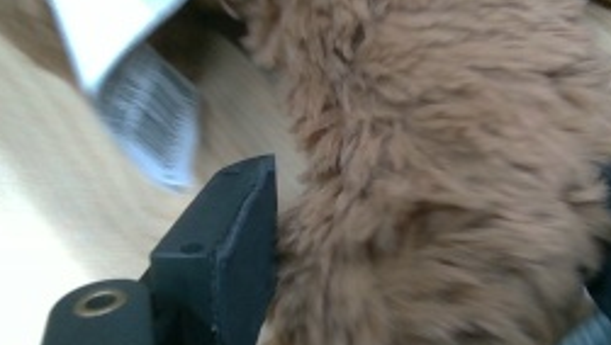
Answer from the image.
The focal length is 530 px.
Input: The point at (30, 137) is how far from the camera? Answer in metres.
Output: about 0.151 m
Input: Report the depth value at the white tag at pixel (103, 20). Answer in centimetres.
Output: about 11.4 cm
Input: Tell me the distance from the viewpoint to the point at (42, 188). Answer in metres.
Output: about 0.144 m
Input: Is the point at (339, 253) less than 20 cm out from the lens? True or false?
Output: true
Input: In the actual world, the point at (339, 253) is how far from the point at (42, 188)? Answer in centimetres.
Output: about 9.2 cm
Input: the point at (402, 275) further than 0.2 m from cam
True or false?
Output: false
